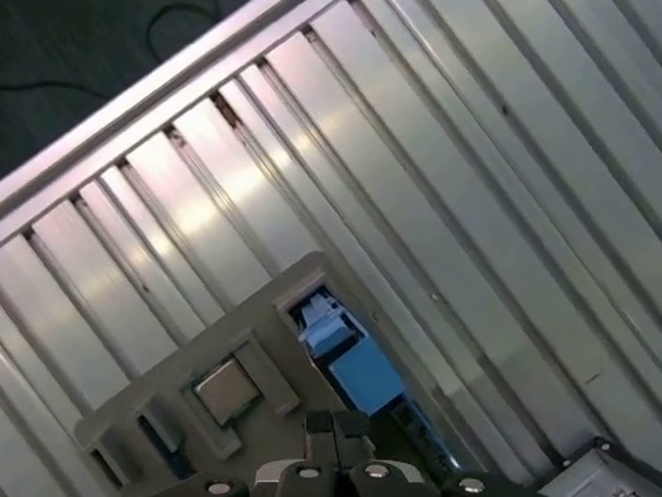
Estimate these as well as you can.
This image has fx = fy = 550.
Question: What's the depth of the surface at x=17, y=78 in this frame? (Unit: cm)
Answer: Roughly 114.1cm.

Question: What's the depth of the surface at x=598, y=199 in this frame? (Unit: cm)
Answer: Roughly 40.1cm.

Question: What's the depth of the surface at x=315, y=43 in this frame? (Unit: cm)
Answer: Roughly 38.6cm.

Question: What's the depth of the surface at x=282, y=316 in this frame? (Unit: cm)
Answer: Roughly 33.9cm.

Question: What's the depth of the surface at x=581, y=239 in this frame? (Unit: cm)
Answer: Roughly 40.0cm.

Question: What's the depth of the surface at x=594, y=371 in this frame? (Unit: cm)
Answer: Roughly 40.0cm.

